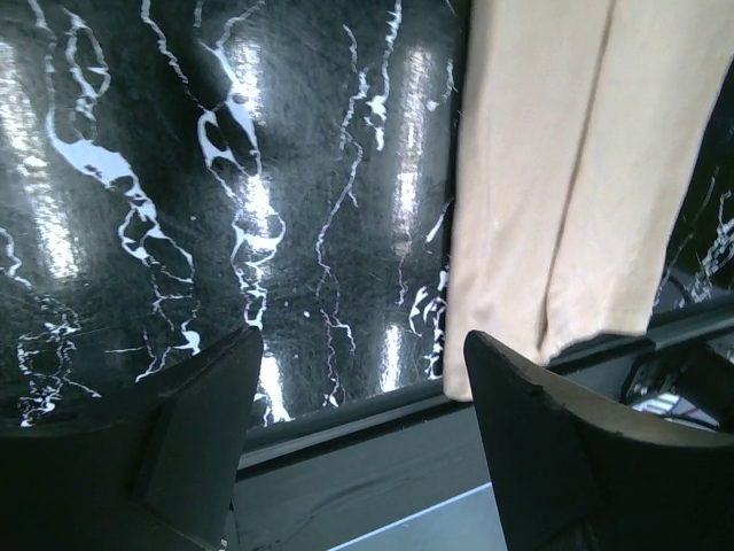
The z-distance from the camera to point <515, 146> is 26.6 centimetres.
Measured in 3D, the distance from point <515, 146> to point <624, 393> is 34.9 centimetres.
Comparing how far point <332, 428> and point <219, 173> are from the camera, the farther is point <332, 428>.
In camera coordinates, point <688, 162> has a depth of 34.8 centimetres.
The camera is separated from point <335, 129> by 21.6 centimetres.
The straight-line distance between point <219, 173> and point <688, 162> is 35.4 centimetres.
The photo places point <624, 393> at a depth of 47.9 centimetres.
